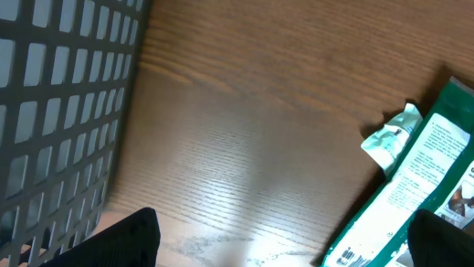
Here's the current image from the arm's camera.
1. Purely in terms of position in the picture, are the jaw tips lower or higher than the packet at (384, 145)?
lower
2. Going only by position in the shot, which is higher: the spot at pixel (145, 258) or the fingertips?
the fingertips
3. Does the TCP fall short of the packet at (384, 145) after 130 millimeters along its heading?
yep
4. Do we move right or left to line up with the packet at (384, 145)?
right
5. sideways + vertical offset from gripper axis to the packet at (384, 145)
right: 125 millimeters / down: 114 millimeters
